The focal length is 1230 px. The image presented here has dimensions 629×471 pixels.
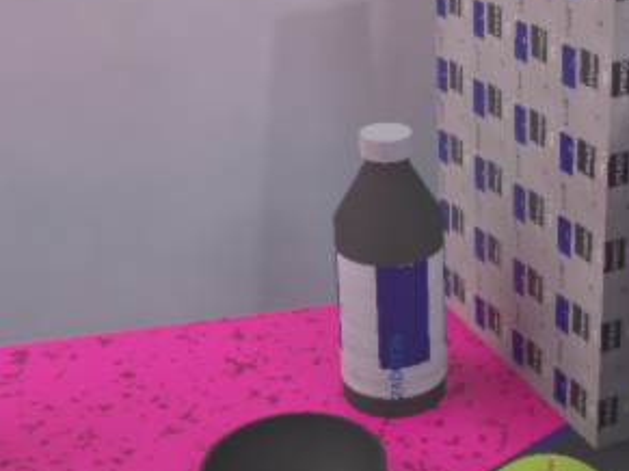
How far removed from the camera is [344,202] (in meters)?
0.73

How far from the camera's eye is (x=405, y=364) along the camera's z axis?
0.75 m

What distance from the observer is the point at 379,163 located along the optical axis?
2.332ft

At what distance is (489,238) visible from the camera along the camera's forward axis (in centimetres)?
79.1

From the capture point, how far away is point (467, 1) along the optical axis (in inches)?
29.41

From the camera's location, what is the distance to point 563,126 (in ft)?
2.20
